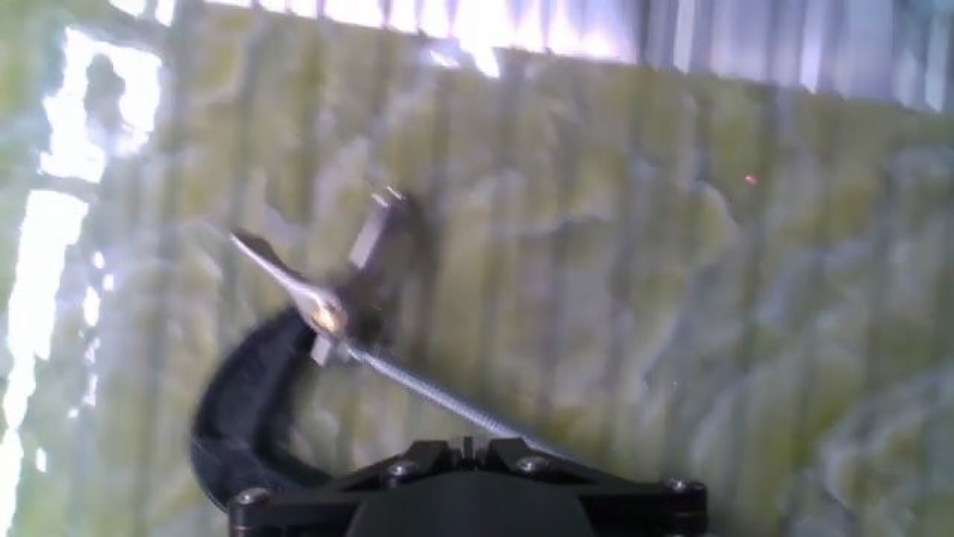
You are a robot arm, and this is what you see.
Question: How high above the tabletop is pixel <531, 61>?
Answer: 0.0 in

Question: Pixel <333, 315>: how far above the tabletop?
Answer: 3.1 in

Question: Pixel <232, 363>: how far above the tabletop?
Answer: 0.7 in

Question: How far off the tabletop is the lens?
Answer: 16.4 in

